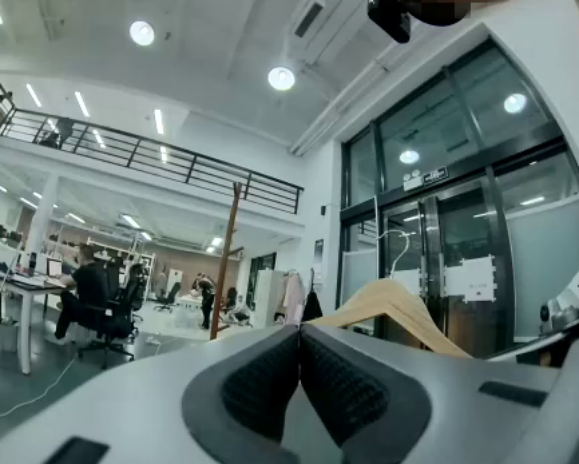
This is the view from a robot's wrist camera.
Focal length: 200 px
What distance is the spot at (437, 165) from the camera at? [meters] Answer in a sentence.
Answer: I'd estimate 2.49 metres.
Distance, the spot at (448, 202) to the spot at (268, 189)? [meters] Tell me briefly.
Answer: Straight line: 3.90 metres.
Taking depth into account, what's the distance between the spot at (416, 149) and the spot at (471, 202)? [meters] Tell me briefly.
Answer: Just about 1.41 metres.
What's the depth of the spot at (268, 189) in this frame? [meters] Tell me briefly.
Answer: Depth: 5.01 metres.
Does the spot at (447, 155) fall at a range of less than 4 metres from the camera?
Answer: Yep
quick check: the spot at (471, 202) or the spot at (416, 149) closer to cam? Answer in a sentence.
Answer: That would be the spot at (471, 202).
